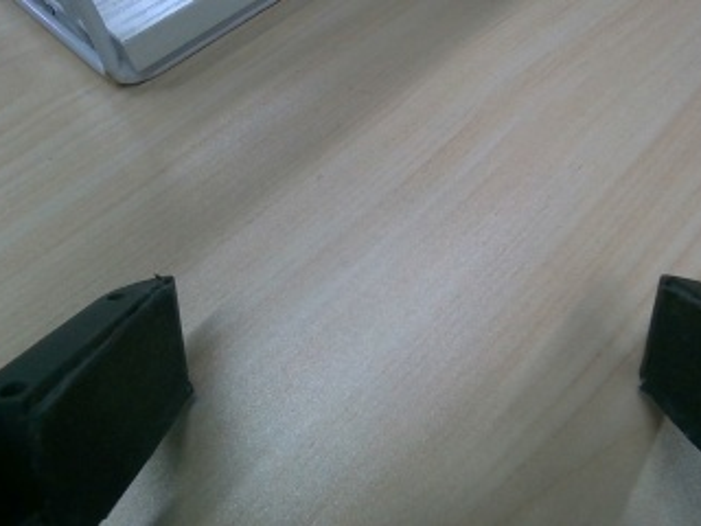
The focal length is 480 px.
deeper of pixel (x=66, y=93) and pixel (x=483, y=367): pixel (x=66, y=93)
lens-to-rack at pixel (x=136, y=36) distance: 18 centimeters
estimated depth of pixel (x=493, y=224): 15 centimeters
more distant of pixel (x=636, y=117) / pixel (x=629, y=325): pixel (x=636, y=117)
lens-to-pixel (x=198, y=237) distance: 15 centimeters
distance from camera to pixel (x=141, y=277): 15 centimeters
